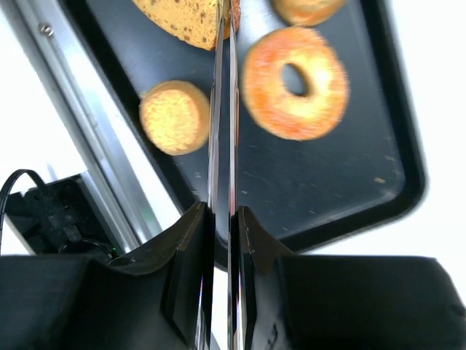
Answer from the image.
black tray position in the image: (342,183)
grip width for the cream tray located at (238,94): Not in view.
